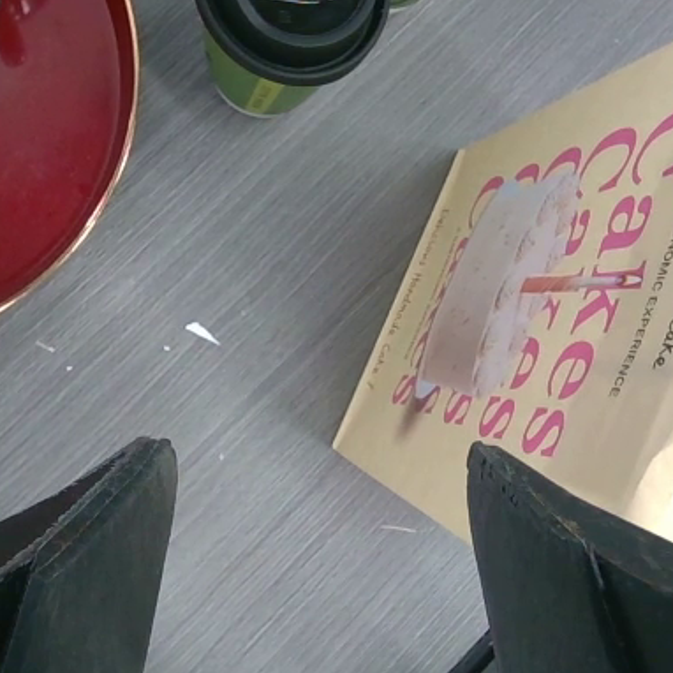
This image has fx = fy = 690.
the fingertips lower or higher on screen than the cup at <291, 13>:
lower
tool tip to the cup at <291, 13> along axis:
22.4 cm
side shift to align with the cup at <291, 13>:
left by 1.3 cm
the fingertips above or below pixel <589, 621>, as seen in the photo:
above
